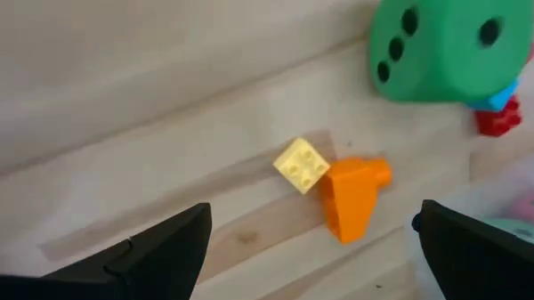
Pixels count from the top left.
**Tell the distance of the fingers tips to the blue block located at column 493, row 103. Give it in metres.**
0.235 metres

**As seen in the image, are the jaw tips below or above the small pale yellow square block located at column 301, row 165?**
below

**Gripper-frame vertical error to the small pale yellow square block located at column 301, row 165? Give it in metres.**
0.023 metres down

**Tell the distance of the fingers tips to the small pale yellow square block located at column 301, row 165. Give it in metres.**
0.117 metres

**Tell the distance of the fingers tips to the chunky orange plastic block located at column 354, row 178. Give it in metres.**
0.128 metres

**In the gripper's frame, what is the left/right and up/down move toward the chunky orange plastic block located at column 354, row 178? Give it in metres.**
0.043 metres right, then 0.035 metres down

